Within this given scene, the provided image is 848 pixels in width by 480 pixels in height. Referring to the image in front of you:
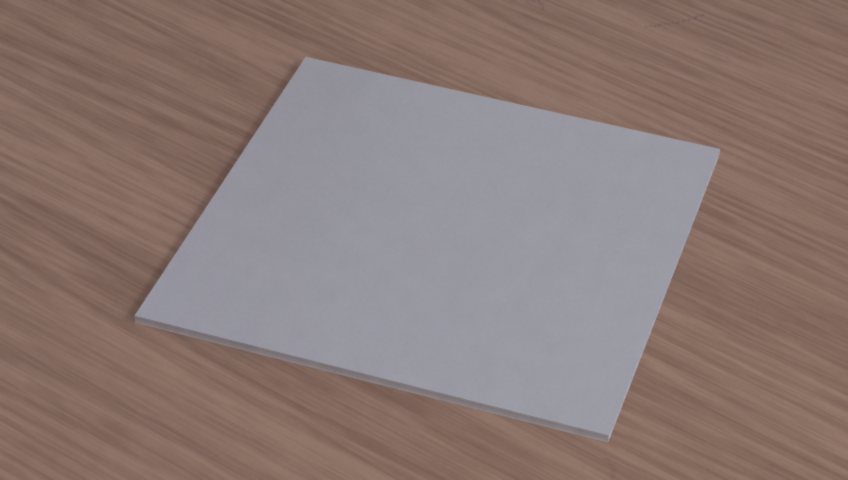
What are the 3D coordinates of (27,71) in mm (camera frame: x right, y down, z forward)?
(-95, -41, 564)

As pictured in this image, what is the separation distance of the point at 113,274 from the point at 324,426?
0.065 m

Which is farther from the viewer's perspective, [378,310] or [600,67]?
[600,67]

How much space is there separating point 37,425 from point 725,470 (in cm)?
13.8

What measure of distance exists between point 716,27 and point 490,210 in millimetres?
100

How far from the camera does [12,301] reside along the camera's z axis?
498 millimetres

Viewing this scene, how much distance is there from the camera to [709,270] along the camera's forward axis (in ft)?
1.692

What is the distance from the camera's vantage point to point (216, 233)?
515 millimetres

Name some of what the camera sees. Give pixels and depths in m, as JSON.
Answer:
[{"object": "tile", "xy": [441, 246], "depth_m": 0.515}]

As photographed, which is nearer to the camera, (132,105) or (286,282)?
(286,282)

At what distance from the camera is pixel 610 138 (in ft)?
1.801

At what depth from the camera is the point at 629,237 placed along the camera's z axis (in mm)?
520

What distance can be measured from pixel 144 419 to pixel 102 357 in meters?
0.021

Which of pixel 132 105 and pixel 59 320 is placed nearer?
pixel 59 320

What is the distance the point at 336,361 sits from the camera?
0.484 meters

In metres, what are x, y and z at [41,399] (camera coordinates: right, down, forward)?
(-0.077, 0.032, 0.475)

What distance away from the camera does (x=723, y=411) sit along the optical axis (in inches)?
18.91

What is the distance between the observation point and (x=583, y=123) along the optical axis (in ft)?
1.815
